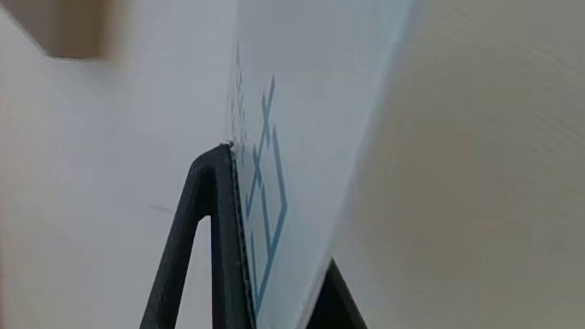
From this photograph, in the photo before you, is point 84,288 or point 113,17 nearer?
point 113,17

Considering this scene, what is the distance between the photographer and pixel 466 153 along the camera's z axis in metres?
0.112

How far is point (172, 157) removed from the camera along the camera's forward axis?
0.635 ft

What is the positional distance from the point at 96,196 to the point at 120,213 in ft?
0.065

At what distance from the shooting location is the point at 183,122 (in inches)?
7.24

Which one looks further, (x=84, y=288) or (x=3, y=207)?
(x=3, y=207)

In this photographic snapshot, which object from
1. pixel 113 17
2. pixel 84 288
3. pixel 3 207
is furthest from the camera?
pixel 3 207

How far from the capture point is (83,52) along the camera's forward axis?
0.207 meters

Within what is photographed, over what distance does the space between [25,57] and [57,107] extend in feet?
0.115

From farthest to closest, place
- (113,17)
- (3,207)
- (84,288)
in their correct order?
(3,207), (84,288), (113,17)

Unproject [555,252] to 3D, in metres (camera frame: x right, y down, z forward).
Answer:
(0.042, 0.015, 0.104)

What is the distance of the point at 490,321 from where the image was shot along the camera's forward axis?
117 mm

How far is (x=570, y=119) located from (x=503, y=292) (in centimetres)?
3.4

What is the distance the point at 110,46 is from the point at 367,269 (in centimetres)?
12.1

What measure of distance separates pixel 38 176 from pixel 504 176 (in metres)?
0.244

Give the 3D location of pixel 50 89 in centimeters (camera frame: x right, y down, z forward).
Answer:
(-10.6, -3.3, 24.8)

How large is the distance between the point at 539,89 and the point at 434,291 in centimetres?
4.5

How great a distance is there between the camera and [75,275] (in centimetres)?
29.1

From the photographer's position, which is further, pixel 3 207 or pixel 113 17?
pixel 3 207

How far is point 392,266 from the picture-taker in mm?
132

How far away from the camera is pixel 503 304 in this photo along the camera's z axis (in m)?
0.114

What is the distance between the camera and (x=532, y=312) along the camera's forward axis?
0.111 m

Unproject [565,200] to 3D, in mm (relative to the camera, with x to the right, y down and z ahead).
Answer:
(41, 6, 101)
